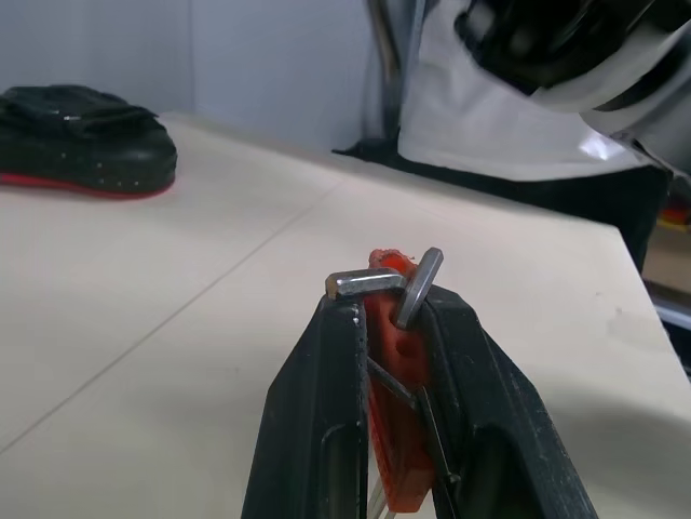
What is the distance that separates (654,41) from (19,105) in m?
0.503

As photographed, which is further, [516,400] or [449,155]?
[449,155]

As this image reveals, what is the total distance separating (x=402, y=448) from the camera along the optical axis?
7.1 centimetres

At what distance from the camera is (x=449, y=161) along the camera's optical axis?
25.35 inches

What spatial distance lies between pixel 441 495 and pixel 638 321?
430 mm

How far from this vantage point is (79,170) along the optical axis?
16.16 inches

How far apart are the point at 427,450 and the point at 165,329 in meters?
0.263

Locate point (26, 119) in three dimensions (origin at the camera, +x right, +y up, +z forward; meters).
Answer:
(-0.309, 0.139, 0.406)

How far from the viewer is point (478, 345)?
70mm

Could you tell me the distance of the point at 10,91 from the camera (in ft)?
1.472

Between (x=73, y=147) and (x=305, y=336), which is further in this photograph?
(x=73, y=147)

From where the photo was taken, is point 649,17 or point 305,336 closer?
point 305,336

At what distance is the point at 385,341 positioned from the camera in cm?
8.0

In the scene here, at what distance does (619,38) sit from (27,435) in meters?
0.303

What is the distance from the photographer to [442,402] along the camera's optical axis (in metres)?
0.064

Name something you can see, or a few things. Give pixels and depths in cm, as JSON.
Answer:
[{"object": "orange-red hex key holder", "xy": [388, 423], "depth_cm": 7.5}]

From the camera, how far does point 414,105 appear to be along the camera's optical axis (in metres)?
0.660

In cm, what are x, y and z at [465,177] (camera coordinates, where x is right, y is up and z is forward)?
(18.7, 13.3, 66.6)
